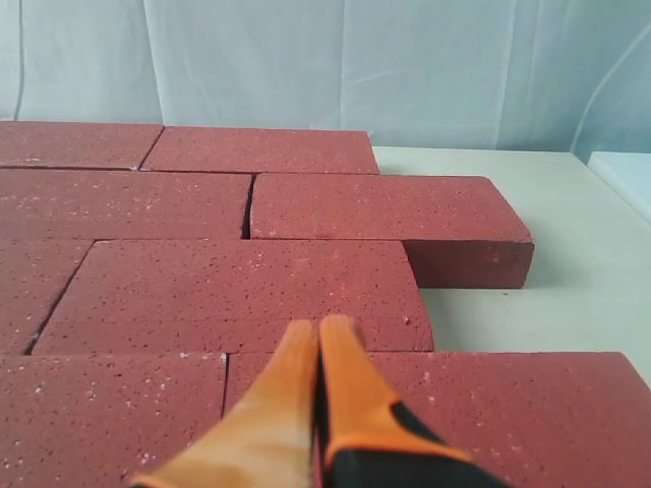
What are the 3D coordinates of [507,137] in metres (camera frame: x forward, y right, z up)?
(0.721, 0.262, 0.122)

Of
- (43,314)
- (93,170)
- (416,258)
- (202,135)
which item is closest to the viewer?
(43,314)

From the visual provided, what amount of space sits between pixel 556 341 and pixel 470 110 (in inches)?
15.66

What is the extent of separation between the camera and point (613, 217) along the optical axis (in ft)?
1.81

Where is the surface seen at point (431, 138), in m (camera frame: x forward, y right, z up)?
(0.720, 0.155, 0.121)

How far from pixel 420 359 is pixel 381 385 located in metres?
0.22

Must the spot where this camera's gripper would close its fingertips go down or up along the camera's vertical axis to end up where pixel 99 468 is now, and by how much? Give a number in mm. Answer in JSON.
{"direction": "down", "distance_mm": 80}

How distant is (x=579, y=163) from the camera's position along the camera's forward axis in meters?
0.67

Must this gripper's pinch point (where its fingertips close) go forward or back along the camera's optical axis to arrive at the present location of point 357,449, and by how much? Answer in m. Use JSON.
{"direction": "back", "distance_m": 0.053}

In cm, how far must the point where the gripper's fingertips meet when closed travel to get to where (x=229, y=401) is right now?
16.4

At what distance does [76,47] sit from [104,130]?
0.17 m

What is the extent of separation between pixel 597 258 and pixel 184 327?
15.34 inches

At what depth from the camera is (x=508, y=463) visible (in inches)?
9.65

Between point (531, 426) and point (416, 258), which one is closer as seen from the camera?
point (531, 426)

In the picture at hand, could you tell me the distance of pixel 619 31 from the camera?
2.104 ft

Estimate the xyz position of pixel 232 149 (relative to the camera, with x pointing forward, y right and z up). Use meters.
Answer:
(0.536, -0.098, 0.078)

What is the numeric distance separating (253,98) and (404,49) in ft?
0.69

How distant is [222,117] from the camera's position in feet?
2.30

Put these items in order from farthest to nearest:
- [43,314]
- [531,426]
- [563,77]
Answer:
1. [563,77]
2. [43,314]
3. [531,426]

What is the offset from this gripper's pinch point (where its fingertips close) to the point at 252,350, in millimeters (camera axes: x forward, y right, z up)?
(176, -41, -43)

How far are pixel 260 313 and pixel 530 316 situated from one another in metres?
0.23

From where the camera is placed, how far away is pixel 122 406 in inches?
10.15

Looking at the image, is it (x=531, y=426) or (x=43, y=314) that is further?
(x=43, y=314)

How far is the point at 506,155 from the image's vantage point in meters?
0.68

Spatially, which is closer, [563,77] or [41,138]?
[41,138]

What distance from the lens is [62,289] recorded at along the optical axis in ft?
1.10

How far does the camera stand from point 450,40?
0.65 meters
